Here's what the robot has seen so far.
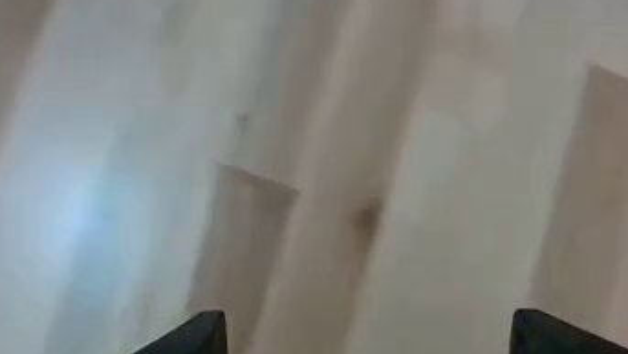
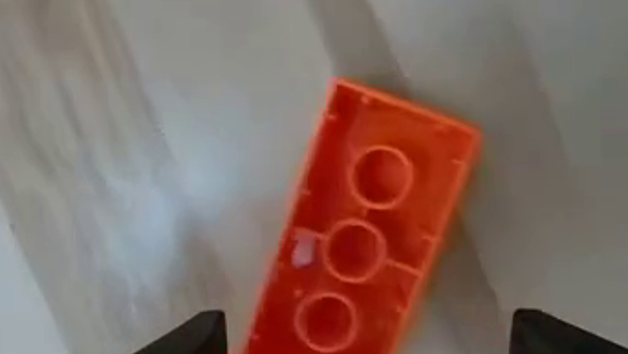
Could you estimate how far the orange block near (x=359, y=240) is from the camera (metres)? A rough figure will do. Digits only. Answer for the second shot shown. 0.12
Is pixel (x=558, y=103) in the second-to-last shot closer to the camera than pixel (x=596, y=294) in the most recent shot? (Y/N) N
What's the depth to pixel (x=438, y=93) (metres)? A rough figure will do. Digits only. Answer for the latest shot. 0.14
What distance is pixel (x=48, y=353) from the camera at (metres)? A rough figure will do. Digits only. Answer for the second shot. 0.15
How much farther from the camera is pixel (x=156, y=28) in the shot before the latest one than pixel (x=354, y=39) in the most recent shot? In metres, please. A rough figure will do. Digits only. 0.14
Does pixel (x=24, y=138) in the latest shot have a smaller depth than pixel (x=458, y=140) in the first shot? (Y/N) Y
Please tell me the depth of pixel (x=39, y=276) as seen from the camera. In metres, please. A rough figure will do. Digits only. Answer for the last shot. 0.15
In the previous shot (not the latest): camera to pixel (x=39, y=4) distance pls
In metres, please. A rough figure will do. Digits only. 0.27
